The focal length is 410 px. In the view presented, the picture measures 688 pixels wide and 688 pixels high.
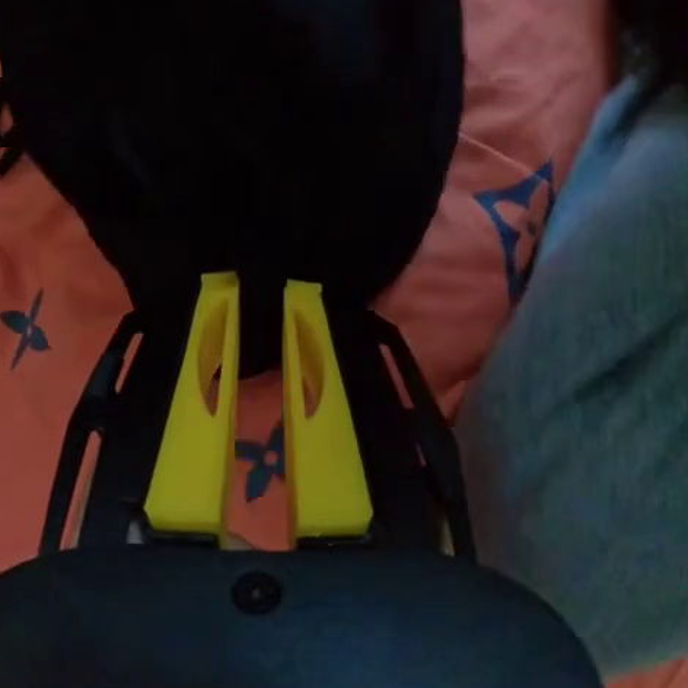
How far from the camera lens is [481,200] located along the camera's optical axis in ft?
0.800

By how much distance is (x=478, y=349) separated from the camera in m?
0.256

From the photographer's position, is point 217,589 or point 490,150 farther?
point 490,150

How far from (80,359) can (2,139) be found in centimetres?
18.0

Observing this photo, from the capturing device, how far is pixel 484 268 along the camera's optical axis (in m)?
0.250

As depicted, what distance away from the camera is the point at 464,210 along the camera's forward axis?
0.243 meters

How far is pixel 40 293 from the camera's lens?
8.70 inches

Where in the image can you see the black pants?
(236, 45)

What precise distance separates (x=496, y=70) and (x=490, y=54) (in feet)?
0.041

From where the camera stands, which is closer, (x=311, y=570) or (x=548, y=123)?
(x=311, y=570)

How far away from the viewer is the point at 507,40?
0.758 feet

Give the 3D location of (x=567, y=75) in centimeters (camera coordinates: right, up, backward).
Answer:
(17.9, 18.5, -24.4)

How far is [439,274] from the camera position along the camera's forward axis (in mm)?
246

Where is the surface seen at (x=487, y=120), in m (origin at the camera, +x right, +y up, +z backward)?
(0.100, 0.138, -0.237)

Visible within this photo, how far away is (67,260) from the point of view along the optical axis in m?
0.221

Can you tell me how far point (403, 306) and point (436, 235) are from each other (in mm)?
47

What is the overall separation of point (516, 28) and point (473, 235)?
0.532ft
